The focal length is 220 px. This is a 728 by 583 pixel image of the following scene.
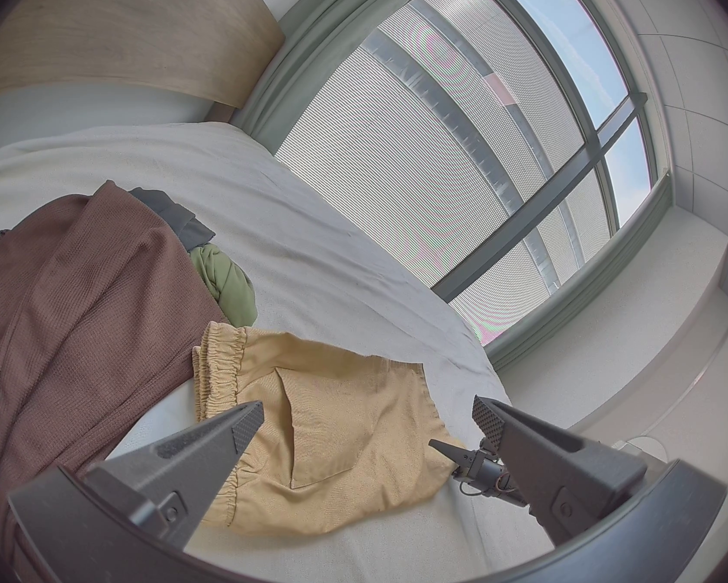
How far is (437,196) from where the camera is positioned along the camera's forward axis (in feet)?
4.01

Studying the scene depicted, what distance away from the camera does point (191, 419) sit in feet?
0.46

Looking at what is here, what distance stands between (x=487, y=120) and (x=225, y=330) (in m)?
1.51

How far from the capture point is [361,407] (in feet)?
0.99

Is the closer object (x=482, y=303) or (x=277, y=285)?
(x=277, y=285)

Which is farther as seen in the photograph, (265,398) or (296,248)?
(296,248)

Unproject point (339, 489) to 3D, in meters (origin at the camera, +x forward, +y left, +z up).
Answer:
(0.198, 0.027, -0.220)

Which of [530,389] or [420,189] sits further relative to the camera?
[530,389]

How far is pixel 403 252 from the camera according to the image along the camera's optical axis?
1420 mm

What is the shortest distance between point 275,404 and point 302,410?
27 millimetres

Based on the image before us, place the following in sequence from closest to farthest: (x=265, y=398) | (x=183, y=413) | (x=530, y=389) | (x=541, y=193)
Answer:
(x=183, y=413), (x=265, y=398), (x=541, y=193), (x=530, y=389)

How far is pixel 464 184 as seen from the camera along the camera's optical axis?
118.3cm

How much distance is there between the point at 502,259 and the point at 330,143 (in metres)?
1.29

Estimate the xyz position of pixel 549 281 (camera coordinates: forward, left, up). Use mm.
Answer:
(1466, -1476, 81)

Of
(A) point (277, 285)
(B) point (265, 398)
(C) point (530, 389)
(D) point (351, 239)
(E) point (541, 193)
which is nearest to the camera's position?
(B) point (265, 398)

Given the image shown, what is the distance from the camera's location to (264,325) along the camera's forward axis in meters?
0.31

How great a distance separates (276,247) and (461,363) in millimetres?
787

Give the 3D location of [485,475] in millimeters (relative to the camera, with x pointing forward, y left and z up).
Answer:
(277, -201, -304)

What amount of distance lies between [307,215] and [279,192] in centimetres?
12.1

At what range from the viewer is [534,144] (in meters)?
1.03

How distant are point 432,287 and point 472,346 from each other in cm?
53.9

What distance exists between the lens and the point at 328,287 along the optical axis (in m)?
0.50

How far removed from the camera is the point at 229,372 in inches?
6.78
